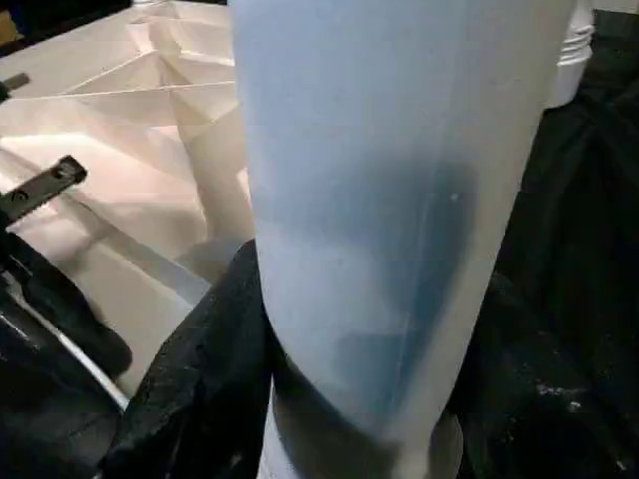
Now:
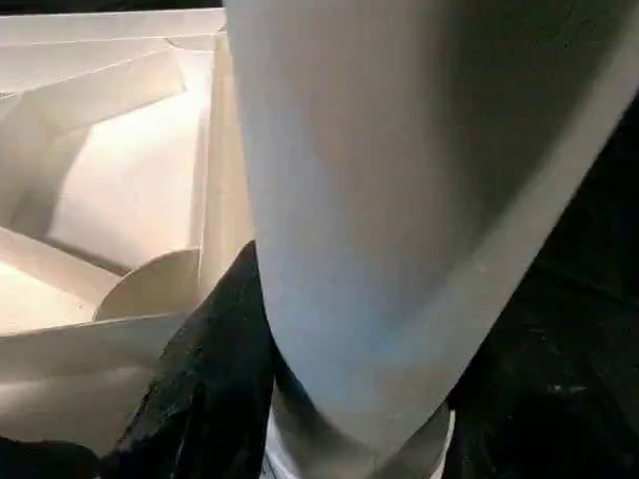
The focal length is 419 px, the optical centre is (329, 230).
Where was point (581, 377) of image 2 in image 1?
on the gripper
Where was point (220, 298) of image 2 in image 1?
on the gripper
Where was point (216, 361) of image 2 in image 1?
on the gripper
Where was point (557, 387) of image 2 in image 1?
on the gripper
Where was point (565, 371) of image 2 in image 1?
on the gripper
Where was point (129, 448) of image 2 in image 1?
on the gripper
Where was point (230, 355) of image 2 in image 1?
on the gripper
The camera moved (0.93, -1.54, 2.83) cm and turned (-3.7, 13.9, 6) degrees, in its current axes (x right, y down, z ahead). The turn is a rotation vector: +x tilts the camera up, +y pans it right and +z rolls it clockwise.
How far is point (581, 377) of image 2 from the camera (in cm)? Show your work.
Match in image 1: it moves with the camera, so can't triangulate
Estimated depth ≈ 6.1 cm
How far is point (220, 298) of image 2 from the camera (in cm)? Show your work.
Match in image 1: it moves with the camera, so can't triangulate
Estimated depth ≈ 7.5 cm
